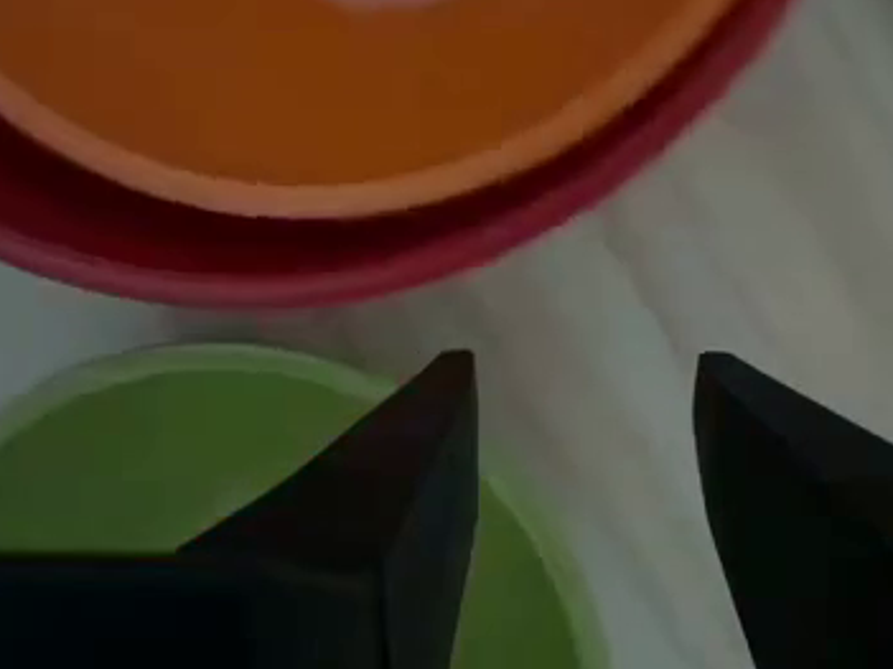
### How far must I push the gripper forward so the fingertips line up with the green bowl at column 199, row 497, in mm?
Approx. 131 millimetres.

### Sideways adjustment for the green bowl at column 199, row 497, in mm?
113 millimetres to the left.

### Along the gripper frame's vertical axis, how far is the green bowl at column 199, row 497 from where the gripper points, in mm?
119 millimetres down.

